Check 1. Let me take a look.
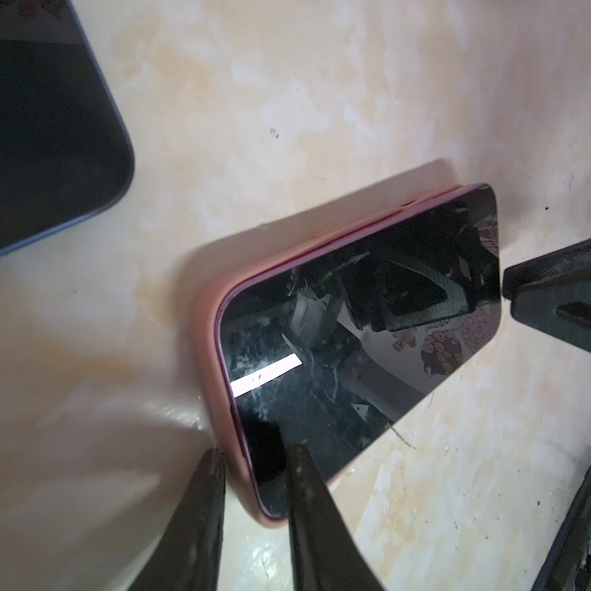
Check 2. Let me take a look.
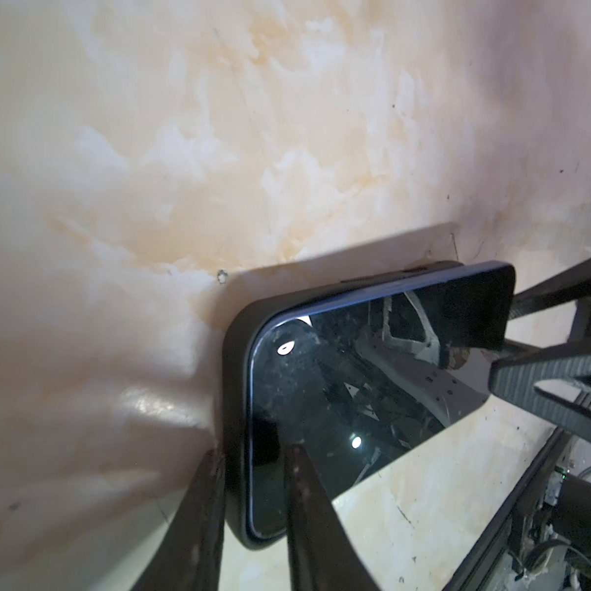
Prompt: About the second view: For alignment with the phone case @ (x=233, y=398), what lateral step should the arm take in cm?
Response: 0.5 centimetres left

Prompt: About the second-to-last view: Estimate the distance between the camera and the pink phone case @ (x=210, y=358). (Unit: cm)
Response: 8.6 centimetres

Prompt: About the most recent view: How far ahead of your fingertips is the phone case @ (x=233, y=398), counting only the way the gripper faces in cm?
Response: 0.6 centimetres

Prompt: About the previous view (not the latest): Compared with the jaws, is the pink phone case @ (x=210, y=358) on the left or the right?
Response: left

